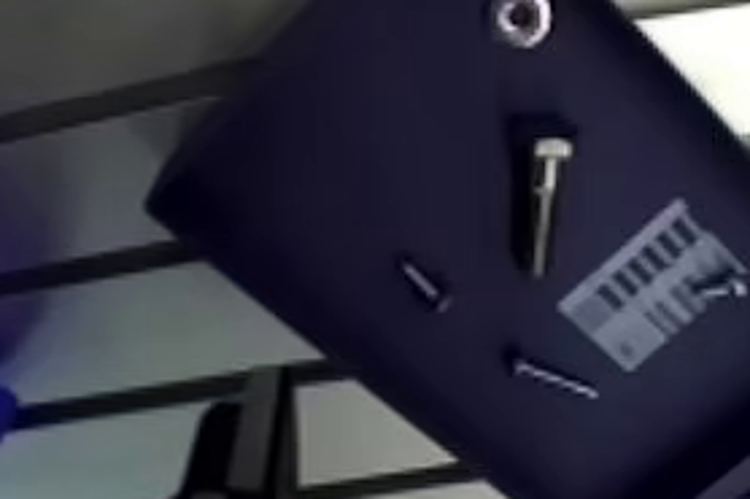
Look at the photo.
**If a curtain were drawn across the photo starting from the left edge, would the thin little screw @ (549,376) be hidden before the centre is?
A) no
B) yes**
A

**Were the photo reflected across its horizontal midline, where would the thin little screw @ (549,376) end up, left or right?
A) left
B) right**
B

